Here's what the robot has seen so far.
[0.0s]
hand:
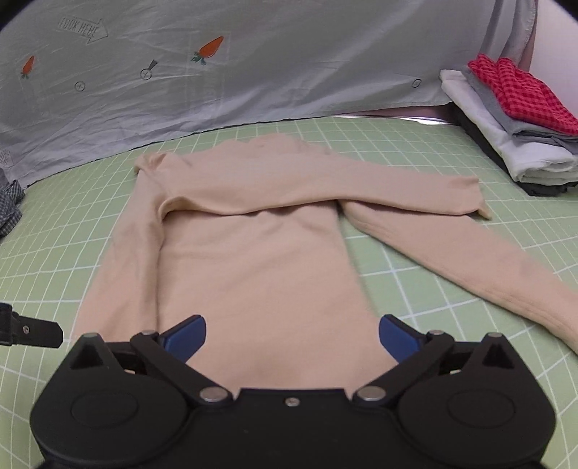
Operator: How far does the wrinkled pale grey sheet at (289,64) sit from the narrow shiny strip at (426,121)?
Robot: around 0.330 m
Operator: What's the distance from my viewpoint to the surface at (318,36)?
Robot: around 0.389 m
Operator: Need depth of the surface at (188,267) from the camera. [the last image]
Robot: around 0.229 m
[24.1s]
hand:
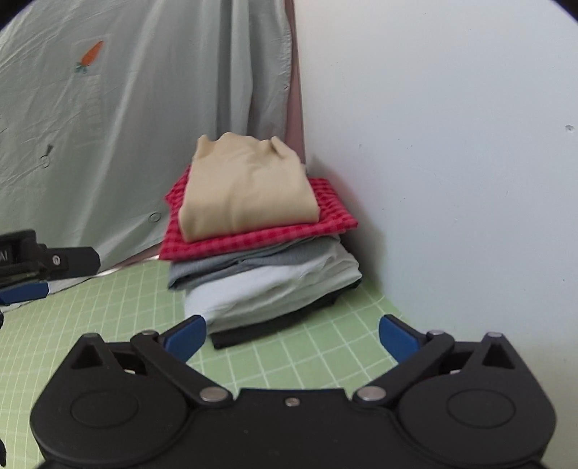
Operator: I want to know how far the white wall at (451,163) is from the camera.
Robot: around 0.190 m
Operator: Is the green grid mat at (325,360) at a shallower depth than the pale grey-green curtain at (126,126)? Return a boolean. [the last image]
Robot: true
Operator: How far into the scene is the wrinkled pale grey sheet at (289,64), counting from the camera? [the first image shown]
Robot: around 0.433 m
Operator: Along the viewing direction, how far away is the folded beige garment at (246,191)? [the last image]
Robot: around 0.263 m
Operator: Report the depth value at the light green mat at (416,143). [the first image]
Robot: around 0.421 m
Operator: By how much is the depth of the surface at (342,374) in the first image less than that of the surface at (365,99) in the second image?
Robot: 0.105 m
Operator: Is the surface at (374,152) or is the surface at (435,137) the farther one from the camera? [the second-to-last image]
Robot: the surface at (435,137)
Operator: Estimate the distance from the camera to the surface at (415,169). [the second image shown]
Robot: around 0.236 m
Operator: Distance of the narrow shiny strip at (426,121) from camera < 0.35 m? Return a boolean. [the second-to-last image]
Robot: false
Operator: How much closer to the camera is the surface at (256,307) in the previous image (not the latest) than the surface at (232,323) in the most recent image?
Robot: 0.073 m
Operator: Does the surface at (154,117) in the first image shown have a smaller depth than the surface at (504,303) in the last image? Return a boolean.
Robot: false
